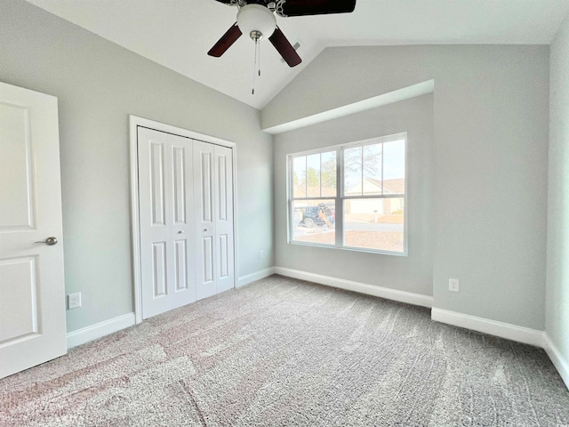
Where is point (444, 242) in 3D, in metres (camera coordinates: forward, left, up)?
(2.38, -1.61, -0.29)

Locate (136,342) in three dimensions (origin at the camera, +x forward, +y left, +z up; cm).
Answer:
(214, 133, -116)

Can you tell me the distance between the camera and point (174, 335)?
224 cm

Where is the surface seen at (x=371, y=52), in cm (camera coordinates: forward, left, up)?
(274, -100, 185)

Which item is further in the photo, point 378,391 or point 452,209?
point 452,209

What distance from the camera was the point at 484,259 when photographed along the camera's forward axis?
2191mm

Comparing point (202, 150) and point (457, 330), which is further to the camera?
point (202, 150)

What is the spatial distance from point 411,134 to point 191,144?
265 cm

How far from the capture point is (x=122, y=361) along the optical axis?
1862 mm

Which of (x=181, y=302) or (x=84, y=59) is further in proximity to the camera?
(x=181, y=302)

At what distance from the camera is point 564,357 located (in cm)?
164

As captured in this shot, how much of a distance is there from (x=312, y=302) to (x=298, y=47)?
3.15 metres

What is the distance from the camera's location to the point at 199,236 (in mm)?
3068

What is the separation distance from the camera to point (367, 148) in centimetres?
321

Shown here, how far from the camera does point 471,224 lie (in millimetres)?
2238

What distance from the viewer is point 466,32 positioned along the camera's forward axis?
206 cm

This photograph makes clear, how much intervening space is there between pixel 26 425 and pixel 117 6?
3.04 meters

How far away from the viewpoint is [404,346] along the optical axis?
2.01 metres

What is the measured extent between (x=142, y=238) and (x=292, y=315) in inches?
71.1

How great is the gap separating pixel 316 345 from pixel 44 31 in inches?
135

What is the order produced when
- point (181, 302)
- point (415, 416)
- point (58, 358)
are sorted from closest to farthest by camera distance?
point (415, 416), point (58, 358), point (181, 302)

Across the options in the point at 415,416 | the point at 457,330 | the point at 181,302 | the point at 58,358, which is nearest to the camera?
the point at 415,416

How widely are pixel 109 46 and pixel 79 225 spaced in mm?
1720
